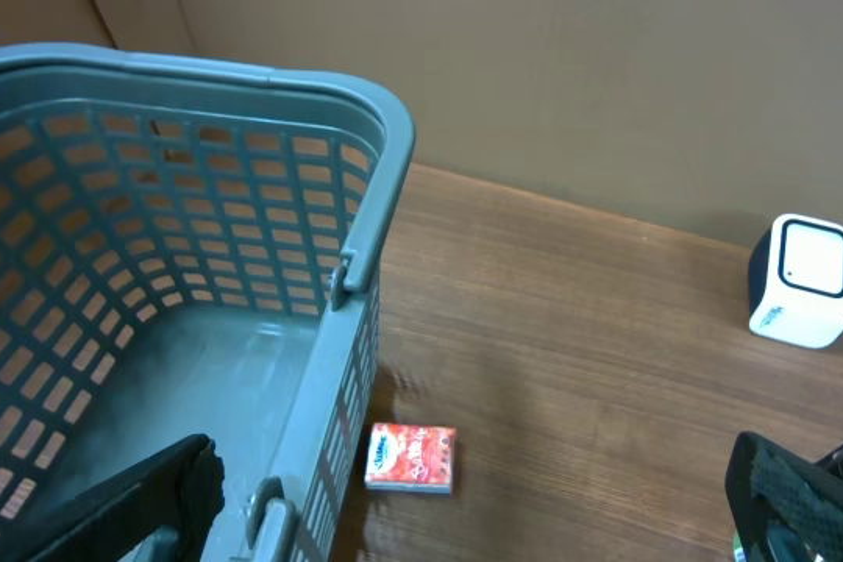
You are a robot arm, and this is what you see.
how much to nudge the hand left or right for the grey plastic lattice basket @ (178,170)
left by 0.225 m
The small red box @ (409,451) closer than 0.2 m to the fingertips? True or false?
false
Suppose you drive the end effector forward by 0.7 m. Would you still come up short of the grey plastic lattice basket @ (178,170)? True or false?
false
